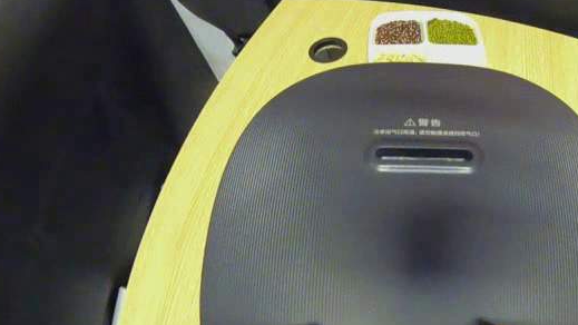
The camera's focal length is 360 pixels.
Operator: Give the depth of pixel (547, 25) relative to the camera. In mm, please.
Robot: Roughly 458mm.
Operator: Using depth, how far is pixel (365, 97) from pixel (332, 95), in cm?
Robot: 2.2cm or so.
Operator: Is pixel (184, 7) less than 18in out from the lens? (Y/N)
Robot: N
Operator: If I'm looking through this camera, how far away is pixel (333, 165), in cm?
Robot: Maybe 19.9cm.
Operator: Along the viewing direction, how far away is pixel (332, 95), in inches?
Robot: 8.9in, roughly.
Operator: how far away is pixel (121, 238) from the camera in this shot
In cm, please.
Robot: Roughly 88.3cm from the viewpoint.
